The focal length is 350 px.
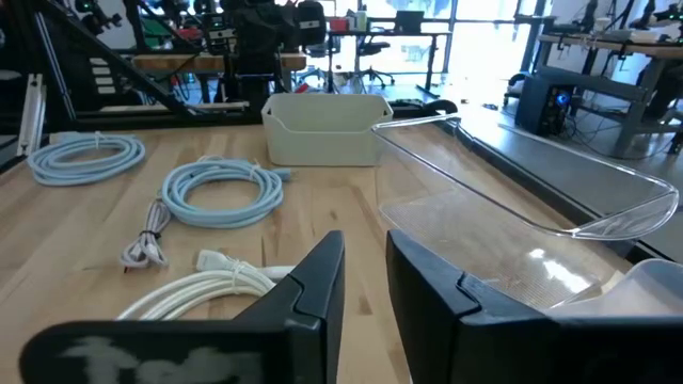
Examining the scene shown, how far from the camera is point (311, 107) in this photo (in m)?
0.62

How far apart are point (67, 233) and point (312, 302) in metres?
0.42

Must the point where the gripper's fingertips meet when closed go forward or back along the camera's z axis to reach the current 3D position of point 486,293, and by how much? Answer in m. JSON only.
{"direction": "back", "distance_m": 0.041}

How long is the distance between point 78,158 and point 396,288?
633mm

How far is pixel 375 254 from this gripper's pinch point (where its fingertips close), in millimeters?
246

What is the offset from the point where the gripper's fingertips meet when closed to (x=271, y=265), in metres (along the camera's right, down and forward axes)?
(-0.075, 0.052, 0.222)

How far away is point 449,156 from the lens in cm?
58.8

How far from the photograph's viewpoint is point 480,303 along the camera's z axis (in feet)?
0.21

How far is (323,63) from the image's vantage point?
450.9cm

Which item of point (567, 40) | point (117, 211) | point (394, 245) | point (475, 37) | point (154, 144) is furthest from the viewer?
point (475, 37)

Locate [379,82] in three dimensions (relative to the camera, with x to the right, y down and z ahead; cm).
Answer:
(56.2, -153.7, 489.8)

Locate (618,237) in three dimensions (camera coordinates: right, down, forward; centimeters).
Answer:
(18.9, 3.1, 23.3)

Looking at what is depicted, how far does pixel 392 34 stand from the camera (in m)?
4.22

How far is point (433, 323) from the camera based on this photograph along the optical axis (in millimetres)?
74

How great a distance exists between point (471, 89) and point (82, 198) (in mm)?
4789

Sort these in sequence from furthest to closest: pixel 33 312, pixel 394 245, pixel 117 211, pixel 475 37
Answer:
pixel 475 37 → pixel 117 211 → pixel 33 312 → pixel 394 245

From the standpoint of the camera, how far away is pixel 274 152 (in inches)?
20.66

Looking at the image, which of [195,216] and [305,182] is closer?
[195,216]

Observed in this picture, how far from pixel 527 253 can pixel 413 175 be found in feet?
0.66

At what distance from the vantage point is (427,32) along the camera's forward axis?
4.41 m

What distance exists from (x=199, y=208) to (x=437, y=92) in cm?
455.9

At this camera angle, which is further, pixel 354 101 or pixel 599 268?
pixel 354 101

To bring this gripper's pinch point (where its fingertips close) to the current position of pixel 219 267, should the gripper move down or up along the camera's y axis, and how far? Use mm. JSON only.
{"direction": "down", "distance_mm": 48}

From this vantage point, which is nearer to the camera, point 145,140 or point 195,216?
point 195,216

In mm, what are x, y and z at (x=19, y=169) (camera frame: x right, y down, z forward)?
(-477, -33, 512)

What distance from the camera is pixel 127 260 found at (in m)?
0.31

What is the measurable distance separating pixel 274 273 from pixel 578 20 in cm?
419.9
